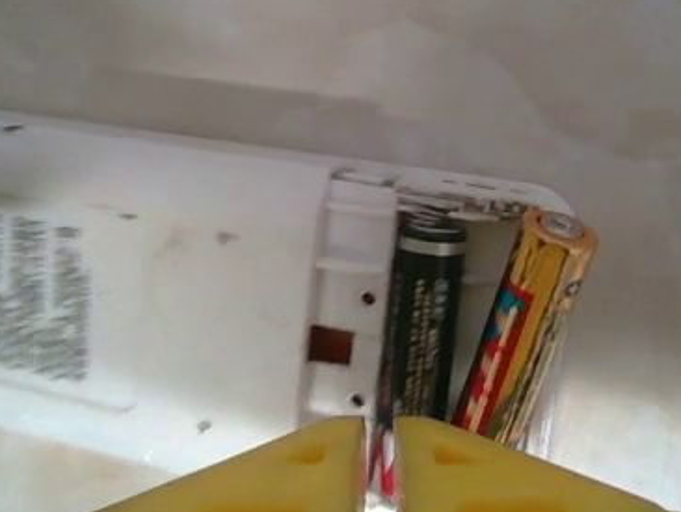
Q1. Suppose a pointer is wrongly resting on the gold battery at (555, 246) instead of the black battery at (432, 242). To fix it, should it slide left or right in the picture?
A1. left

Q2. Would nudging the black battery at (432, 242) rightward in the camera's view give it more room from the gold battery at (555, 246)?
A2. no

